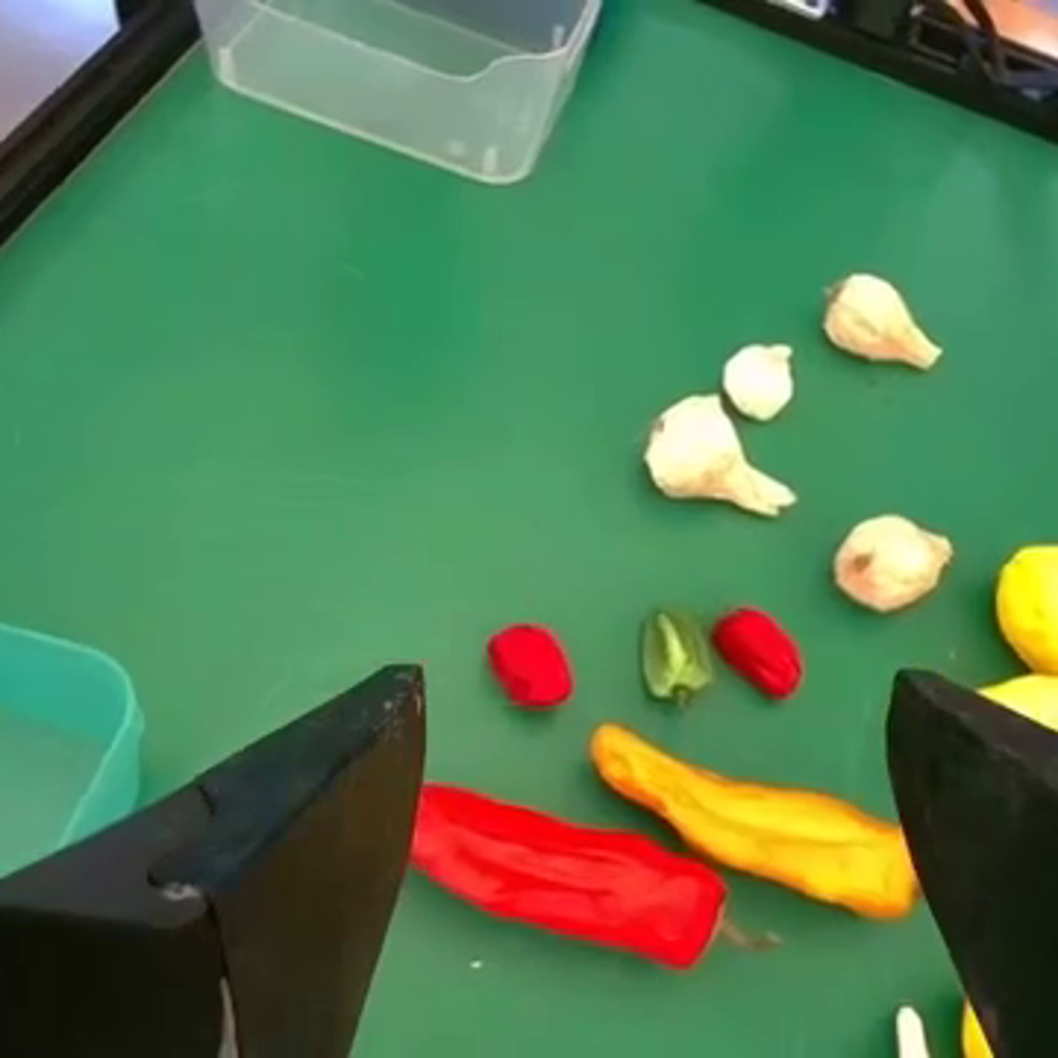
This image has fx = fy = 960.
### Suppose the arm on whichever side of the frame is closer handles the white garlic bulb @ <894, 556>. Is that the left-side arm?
no

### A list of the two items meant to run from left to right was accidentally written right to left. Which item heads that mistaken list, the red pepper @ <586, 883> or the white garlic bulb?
the white garlic bulb

